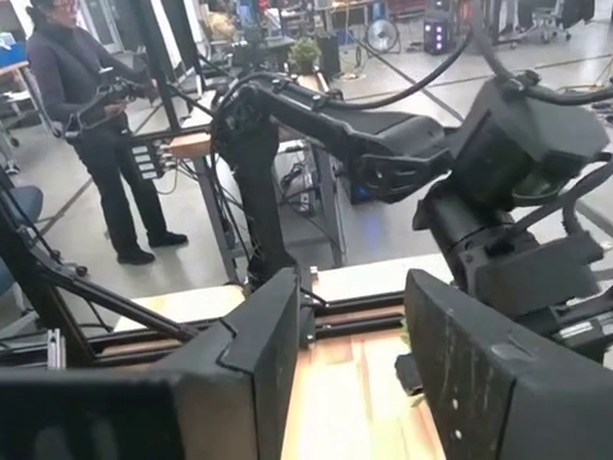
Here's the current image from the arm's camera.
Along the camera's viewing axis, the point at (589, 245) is 23.7 centimetres out.
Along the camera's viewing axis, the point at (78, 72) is 183.3 centimetres out.
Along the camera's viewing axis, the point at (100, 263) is 275.0 centimetres out.
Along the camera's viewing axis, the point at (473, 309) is 8.7 centimetres out.
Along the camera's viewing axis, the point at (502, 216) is 29.8 centimetres out.
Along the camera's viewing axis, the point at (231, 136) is 49.9 centimetres out.
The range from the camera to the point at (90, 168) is 207.8 centimetres.
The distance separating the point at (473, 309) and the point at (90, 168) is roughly 230.8 centimetres.
